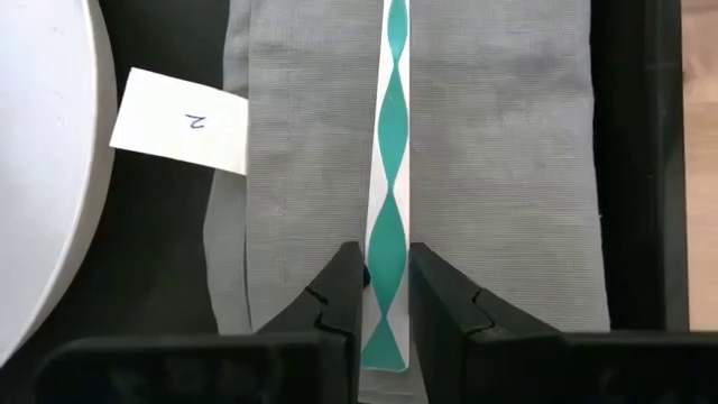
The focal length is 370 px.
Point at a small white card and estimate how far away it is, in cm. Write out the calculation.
Pixel: (181, 122)
Opposite edges: (177, 158), (193, 83)
Apparent span = √((193 − 177)² + (158 − 83)²) = 77 px
True span ≈ 2.5 cm
Distance from the camera = focal length × true span ÷ apparent span = 370 × 2.5 ÷ 77 = 12.0 cm
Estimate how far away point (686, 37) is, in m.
0.136
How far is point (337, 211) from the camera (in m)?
0.124
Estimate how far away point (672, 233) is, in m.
0.110
